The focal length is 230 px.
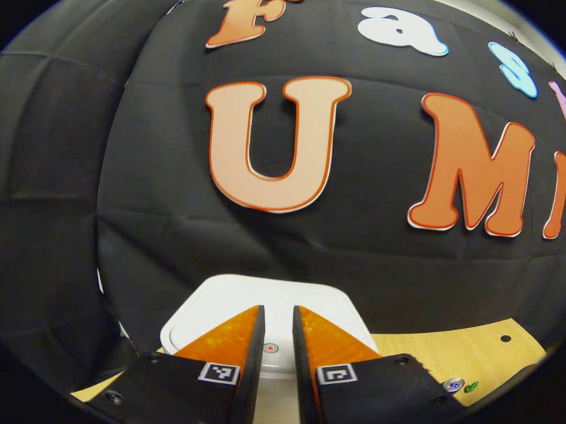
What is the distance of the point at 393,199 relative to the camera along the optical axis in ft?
1.429

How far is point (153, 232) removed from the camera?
0.539 metres

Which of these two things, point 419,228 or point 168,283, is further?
point 168,283

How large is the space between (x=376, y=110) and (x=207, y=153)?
414 millimetres

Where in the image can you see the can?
[453, 385]

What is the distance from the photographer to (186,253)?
560mm

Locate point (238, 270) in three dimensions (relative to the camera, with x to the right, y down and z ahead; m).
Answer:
(-0.116, 0.176, 0.568)

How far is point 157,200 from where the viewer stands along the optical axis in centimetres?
52.6

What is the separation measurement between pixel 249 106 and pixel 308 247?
396 millimetres

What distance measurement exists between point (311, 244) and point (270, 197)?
0.153 m

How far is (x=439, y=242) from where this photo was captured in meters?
0.429

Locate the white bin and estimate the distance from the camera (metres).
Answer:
(223,300), 0.269 metres

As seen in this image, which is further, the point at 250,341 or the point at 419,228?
the point at 419,228

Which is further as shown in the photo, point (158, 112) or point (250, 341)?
point (158, 112)

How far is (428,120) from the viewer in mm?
372

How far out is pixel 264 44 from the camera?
0.424 metres

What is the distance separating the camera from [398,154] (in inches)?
16.15

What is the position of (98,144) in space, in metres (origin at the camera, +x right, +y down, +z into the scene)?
(-0.519, -0.210, 0.443)

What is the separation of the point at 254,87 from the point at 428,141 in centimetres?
41.6
